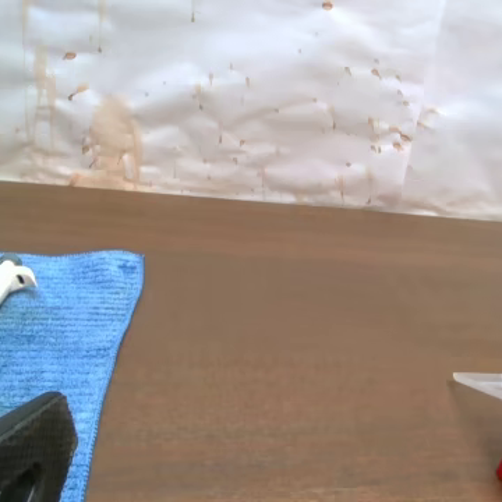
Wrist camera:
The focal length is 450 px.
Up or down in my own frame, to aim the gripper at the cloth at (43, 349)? Down
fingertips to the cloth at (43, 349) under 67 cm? Yep
